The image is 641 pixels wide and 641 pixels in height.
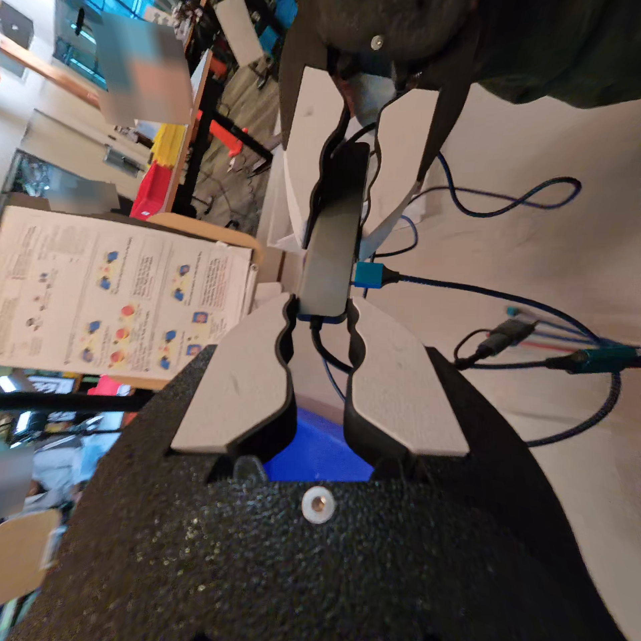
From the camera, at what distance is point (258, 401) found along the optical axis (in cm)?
7.3

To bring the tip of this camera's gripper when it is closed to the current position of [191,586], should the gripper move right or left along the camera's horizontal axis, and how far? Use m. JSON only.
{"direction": "left", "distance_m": 0.019}

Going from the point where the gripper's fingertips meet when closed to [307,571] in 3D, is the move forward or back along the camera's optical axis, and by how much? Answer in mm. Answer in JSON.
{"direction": "back", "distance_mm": 102}

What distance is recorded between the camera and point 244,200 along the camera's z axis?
278.0cm

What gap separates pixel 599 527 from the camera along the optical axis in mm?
229

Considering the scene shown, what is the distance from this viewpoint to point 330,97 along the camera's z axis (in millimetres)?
144

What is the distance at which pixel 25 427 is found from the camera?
1.181m

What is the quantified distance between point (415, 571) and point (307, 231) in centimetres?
16.0

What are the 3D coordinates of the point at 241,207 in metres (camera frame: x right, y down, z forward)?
(-0.814, -1.166, 2.774)

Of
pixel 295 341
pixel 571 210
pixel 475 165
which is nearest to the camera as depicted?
pixel 571 210

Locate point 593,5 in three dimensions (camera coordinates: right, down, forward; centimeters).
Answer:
(15.7, -18.1, 15.5)

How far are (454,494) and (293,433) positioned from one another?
42mm

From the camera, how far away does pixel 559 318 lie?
0.914ft

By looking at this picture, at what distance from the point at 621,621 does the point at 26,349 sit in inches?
31.52

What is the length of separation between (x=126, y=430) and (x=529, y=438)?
13.64 inches

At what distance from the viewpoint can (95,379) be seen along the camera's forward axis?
2.562 metres

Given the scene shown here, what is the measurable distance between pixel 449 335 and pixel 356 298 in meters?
0.279

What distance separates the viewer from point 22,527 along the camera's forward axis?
1.289 m

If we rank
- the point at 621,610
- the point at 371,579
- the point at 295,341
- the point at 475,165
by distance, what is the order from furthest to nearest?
the point at 295,341 → the point at 475,165 → the point at 621,610 → the point at 371,579

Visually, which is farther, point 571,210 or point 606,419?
point 571,210

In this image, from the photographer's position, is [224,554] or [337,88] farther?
[337,88]

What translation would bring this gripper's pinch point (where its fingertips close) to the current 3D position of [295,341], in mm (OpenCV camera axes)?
(-52, 55, 432)

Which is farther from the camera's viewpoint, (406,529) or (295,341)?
(295,341)

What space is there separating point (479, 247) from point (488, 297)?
0.230 ft

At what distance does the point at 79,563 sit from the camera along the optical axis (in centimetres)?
4.5

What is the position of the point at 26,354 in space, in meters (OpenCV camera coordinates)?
(-0.501, 0.058, 0.458)

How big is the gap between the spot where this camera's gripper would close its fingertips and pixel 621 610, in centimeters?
34.4
